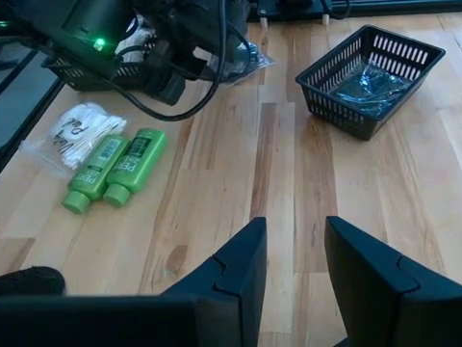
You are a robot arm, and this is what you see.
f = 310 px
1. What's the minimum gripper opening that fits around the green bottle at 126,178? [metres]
0.036 metres.
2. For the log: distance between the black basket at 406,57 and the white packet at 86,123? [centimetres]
41.4 centimetres.
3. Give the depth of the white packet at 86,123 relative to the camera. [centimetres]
38.2 centimetres.
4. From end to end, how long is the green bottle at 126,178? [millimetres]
100 millimetres.
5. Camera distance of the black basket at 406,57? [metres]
0.402 metres.
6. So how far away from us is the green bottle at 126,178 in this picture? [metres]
0.327 metres.
